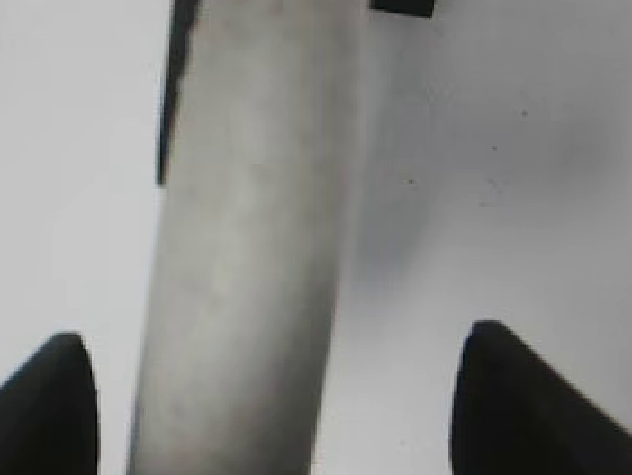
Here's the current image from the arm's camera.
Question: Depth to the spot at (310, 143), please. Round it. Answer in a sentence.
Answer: From where the picture was taken, the spot at (310, 143) is about 7 centimetres away.

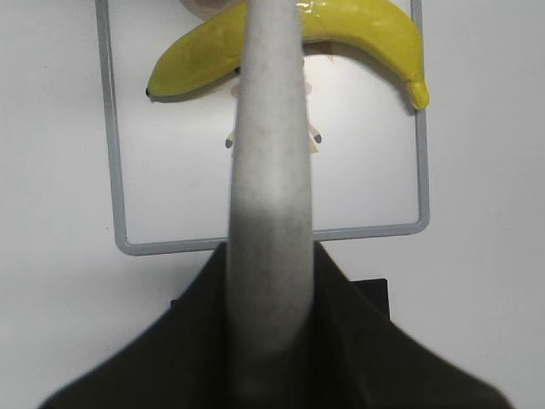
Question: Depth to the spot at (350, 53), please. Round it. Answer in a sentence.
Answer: From where the picture was taken, the spot at (350, 53) is about 29 centimetres away.

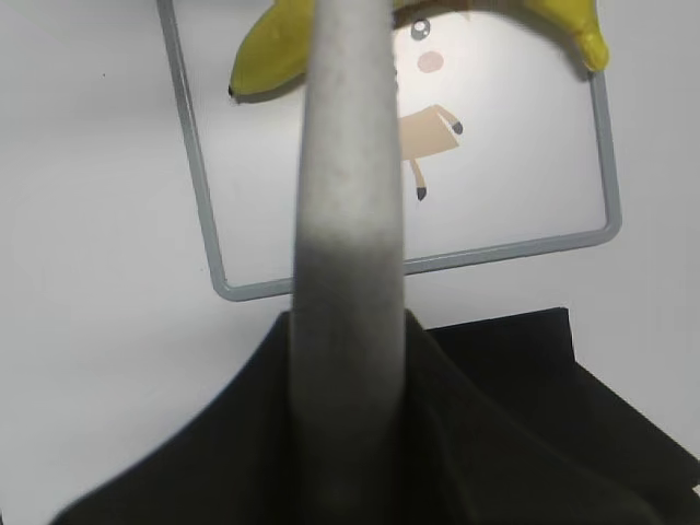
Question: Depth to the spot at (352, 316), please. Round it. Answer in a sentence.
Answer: From where the picture was taken, the spot at (352, 316) is about 7 centimetres away.

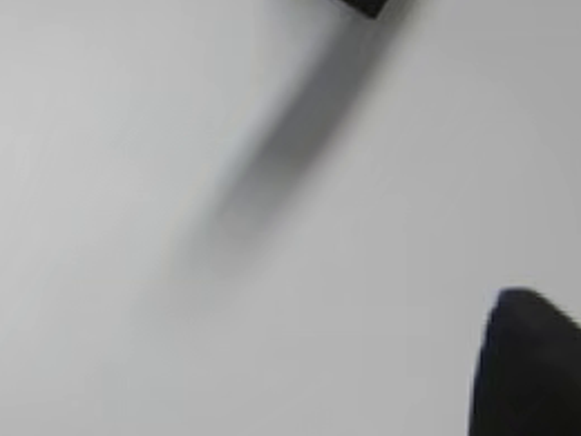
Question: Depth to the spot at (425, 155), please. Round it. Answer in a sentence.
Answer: From where the picture was taken, the spot at (425, 155) is about 35 centimetres away.

